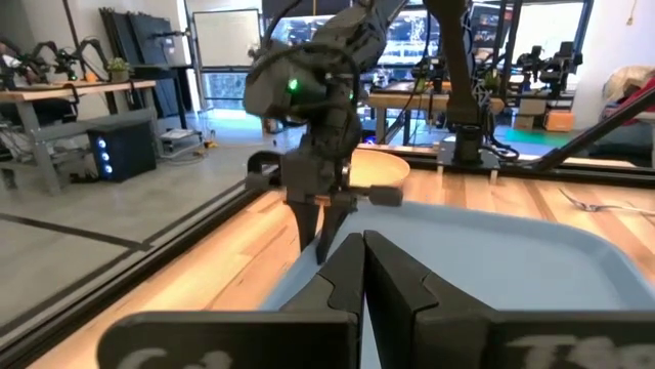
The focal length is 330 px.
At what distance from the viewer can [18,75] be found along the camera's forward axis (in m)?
2.685

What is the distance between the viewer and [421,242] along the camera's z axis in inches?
17.50

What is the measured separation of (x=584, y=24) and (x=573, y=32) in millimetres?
114

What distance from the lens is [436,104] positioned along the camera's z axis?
187.3cm

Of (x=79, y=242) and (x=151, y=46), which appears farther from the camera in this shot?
(x=151, y=46)

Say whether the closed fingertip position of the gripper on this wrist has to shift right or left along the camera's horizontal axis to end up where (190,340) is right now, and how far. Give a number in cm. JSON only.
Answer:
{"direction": "left", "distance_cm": 2.5}

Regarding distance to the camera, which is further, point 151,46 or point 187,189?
point 151,46

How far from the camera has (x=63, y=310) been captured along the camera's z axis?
12.49 inches

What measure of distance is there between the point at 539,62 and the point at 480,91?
5.905 feet

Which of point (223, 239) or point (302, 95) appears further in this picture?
point (223, 239)

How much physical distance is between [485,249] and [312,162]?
0.253 meters

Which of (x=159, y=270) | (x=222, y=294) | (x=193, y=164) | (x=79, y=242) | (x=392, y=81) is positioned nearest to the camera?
(x=222, y=294)

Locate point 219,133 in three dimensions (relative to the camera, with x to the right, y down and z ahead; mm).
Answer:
(-1468, -715, 4366)

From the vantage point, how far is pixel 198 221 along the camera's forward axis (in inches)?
19.13

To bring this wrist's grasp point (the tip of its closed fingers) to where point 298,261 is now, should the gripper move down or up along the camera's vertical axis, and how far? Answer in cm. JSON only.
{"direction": "down", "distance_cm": 6.2}

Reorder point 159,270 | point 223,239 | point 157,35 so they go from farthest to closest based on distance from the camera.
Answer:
point 157,35 → point 223,239 → point 159,270

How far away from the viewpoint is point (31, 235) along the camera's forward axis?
80.20 inches

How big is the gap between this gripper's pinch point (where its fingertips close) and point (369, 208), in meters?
0.429

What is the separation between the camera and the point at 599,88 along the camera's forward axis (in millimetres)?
3727

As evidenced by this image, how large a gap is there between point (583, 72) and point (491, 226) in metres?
4.423

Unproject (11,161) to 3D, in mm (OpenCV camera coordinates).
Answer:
(-2944, -245, 3029)

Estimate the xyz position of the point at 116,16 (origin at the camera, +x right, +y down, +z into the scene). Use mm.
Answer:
(-2438, -1940, 3722)

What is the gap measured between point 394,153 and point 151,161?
9.862 feet

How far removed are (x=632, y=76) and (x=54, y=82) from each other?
5596mm

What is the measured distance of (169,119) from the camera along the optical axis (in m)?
4.112

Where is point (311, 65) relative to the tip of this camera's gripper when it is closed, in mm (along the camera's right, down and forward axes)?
(-29, -138, 211)

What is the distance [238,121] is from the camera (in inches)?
187.28
